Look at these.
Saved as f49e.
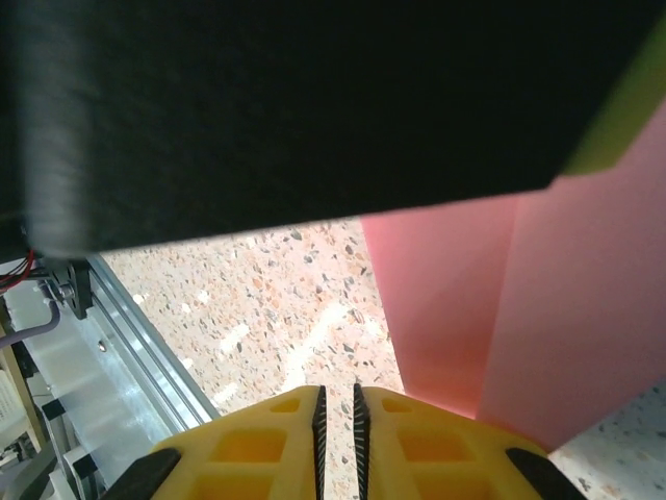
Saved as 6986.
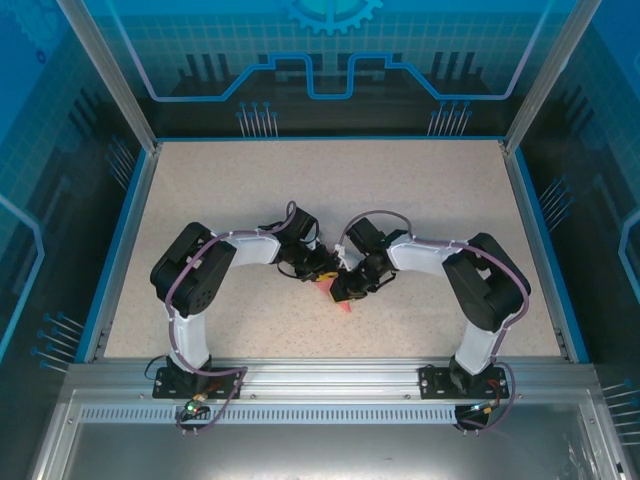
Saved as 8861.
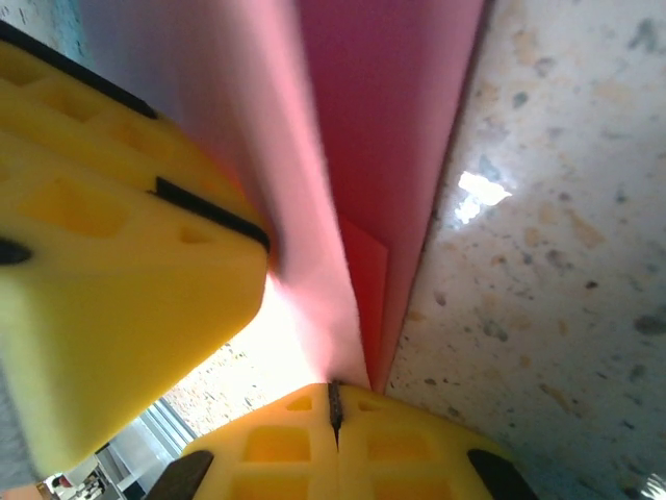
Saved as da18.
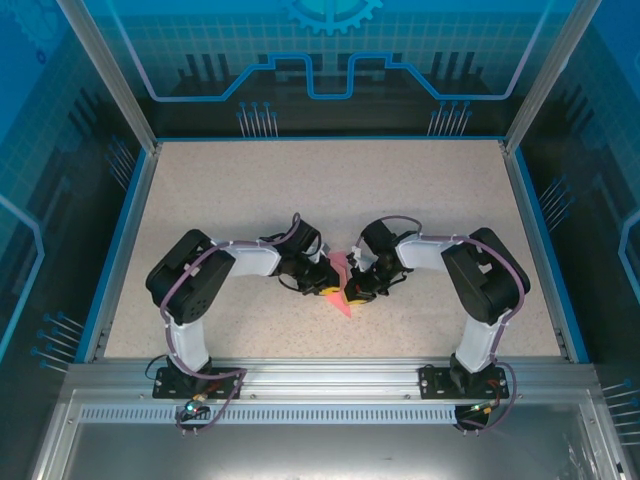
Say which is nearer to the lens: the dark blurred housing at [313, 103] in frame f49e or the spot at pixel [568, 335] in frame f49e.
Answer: The dark blurred housing at [313, 103] in frame f49e, it seems.
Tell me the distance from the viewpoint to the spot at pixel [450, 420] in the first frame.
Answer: I'd estimate 7.1 cm.
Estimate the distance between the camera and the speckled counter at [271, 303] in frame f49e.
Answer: It's 14.6 cm away.
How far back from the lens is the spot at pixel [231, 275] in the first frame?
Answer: Looks like 15.8 cm.
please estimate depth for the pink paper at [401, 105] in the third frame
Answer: It's roughly 5.1 cm from the lens.
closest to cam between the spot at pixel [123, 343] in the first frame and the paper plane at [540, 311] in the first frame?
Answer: the paper plane at [540, 311] in the first frame
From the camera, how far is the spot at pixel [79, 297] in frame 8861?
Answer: Approximately 4.3 cm.
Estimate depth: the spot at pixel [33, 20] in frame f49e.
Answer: I'd estimate 1.8 cm.
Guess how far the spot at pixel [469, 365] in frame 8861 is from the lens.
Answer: I'd estimate 6.3 cm.
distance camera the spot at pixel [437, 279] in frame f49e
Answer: Close to 9.3 cm.
